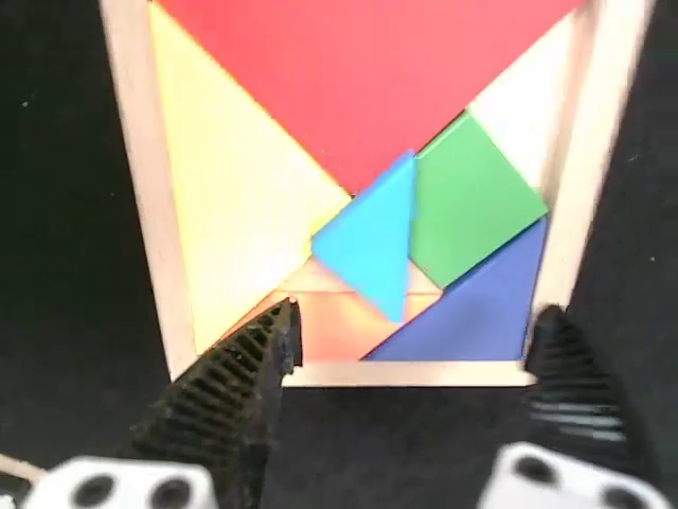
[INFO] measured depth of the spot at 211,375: 9.8 centimeters
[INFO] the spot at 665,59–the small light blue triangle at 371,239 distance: 8.7 centimeters
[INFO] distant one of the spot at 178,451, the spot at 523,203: The spot at 523,203
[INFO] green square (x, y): 474,203
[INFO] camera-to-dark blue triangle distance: 14.7 centimeters
